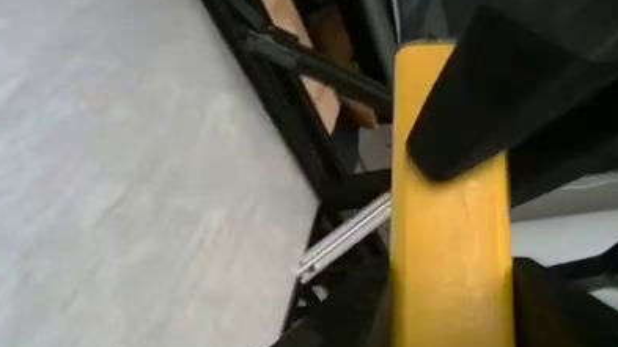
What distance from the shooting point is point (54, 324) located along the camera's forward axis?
30.2cm

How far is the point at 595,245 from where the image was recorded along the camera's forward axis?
2.851m

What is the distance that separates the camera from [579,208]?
3043 mm

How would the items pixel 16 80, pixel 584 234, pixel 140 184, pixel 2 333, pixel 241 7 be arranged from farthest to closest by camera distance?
pixel 584 234, pixel 241 7, pixel 140 184, pixel 16 80, pixel 2 333

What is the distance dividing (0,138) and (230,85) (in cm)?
23.4

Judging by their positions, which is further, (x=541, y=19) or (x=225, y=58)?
(x=225, y=58)

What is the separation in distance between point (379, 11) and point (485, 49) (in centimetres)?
75.2

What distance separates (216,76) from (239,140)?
6.3cm

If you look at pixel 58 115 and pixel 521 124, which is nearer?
pixel 521 124

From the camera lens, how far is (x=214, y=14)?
493mm

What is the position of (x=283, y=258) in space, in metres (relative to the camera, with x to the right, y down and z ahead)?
(-0.024, 0.088, 0.536)

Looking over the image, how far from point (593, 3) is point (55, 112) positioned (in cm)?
31.3

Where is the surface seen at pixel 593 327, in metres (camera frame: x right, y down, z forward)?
(0.039, 0.021, 0.064)

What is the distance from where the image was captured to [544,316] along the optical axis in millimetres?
74

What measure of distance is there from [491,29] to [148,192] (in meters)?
0.322

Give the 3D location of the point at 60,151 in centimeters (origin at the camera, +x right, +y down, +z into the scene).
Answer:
(-14.5, -1.3, 32.8)

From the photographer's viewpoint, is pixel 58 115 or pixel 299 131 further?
pixel 299 131

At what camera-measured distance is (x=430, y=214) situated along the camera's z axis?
105mm

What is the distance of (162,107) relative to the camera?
41.5cm

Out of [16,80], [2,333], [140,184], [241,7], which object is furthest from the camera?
[241,7]

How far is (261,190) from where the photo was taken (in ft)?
1.714

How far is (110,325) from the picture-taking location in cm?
33.4

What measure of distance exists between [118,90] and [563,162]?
32.7cm
